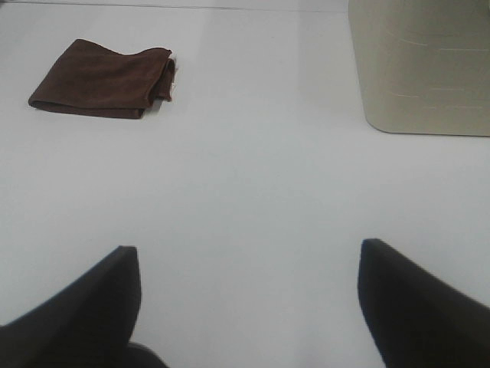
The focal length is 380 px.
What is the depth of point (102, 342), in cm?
9.2
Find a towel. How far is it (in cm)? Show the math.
Position in the image: (103, 78)
Opposite edges: (46, 73), (172, 87)
Size in the image = sqrt((172 - 46)**2 + (87 - 73)**2) = 127 px
True size ~ 17.2 cm
Distance = focal length * true size / size in the image = 380 * 17.2 / 127 = 51.5 cm
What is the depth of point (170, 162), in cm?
45.4
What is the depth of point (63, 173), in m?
0.45
